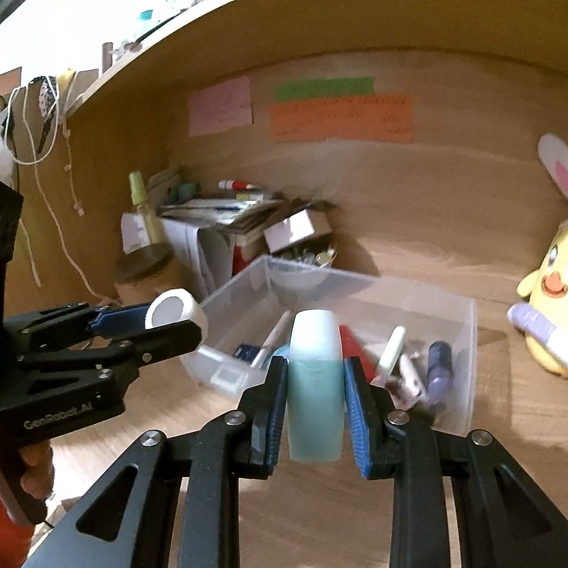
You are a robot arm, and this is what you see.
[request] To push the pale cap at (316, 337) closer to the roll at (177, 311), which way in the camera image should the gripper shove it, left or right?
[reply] Left.
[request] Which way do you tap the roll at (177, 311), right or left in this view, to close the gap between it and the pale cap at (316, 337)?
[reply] Right.
